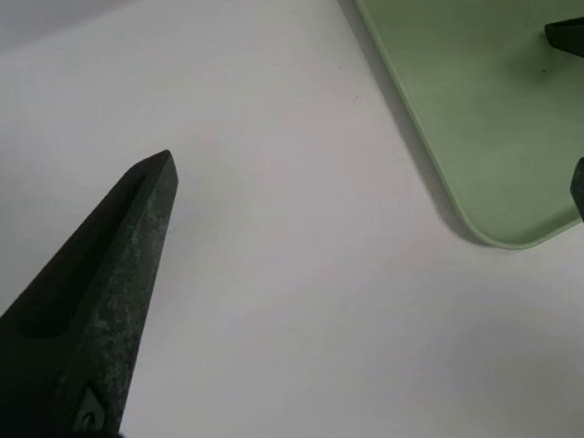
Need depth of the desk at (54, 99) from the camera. 30.2 cm
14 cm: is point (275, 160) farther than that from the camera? yes
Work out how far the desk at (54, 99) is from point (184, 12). 8.7 cm
